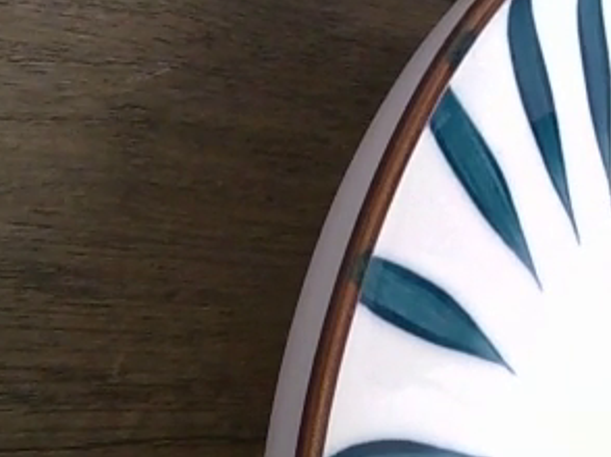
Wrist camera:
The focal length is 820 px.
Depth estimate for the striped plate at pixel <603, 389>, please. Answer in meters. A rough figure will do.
about 0.16 meters
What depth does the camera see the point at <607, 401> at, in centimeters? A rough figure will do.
about 16 centimeters
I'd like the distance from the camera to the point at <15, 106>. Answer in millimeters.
about 118 millimeters
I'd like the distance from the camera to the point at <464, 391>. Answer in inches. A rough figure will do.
about 5 inches
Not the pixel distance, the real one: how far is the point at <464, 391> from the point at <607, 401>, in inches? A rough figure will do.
about 2 inches
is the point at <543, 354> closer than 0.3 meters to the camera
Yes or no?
yes
